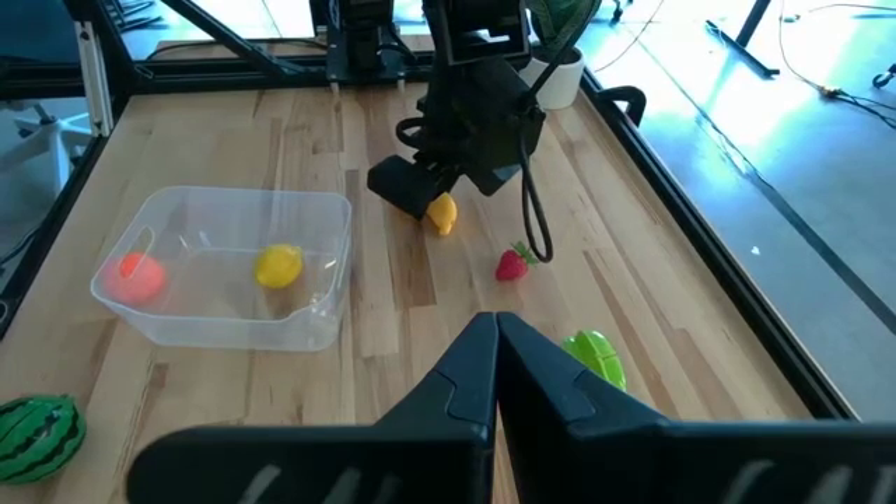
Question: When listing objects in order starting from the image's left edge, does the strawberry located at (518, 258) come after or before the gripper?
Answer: After.

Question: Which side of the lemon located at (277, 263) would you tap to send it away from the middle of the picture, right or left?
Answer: Right.

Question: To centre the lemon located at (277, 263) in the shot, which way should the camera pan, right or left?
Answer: Left.

